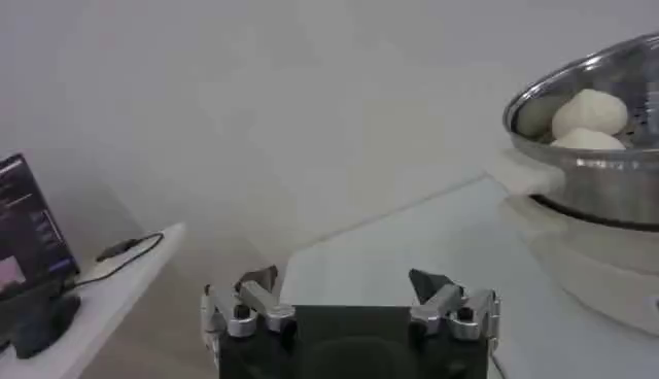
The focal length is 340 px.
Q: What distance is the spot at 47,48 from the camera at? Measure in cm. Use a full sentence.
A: In camera coordinates, the spot at 47,48 has a depth of 67.5 cm.
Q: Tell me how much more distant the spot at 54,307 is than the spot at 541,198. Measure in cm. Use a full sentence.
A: The offset in depth of the spot at 54,307 relative to the spot at 541,198 is 14.5 cm.
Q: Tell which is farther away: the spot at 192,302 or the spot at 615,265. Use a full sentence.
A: When the spot at 192,302 and the spot at 615,265 are compared by camera distance, the farther is the spot at 192,302.
